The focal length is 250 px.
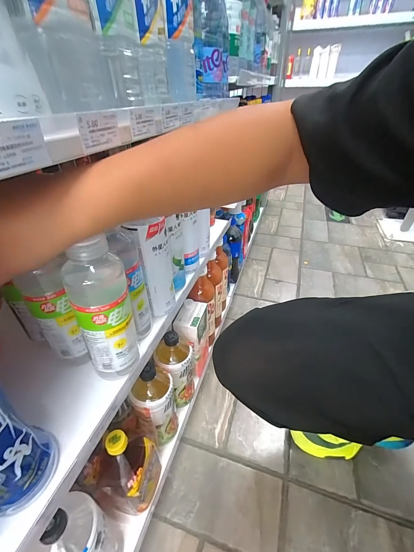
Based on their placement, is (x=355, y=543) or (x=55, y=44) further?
(x=355, y=543)

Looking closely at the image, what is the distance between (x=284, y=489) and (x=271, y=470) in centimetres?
4.4

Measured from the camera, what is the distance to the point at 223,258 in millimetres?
792

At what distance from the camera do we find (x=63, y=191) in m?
0.197

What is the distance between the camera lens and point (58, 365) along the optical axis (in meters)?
0.376

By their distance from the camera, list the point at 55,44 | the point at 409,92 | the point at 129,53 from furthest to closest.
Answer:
the point at 129,53
the point at 55,44
the point at 409,92

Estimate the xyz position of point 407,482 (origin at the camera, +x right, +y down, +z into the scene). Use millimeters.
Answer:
(449, 463, 569)

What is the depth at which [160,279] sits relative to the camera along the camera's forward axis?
0.408 metres

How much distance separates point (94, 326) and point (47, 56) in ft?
0.795

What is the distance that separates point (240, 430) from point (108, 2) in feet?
2.632

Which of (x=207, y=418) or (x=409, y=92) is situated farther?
(x=207, y=418)

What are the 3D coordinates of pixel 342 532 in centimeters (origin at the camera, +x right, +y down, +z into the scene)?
(27.5, 51.9, 51.3)

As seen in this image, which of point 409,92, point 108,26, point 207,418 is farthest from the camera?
point 207,418

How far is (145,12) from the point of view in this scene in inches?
10.62

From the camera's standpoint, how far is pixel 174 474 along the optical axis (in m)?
0.590

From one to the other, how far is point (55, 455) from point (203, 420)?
0.490 m

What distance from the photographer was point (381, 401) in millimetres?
321

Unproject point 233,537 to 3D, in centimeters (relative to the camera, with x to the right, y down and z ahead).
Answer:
(5.3, 52.3, 50.7)

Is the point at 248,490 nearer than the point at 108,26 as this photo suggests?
No

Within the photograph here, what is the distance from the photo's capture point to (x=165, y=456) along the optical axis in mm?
543

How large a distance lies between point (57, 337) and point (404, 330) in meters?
0.458

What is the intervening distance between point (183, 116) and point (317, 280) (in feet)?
3.330

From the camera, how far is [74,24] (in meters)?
0.203
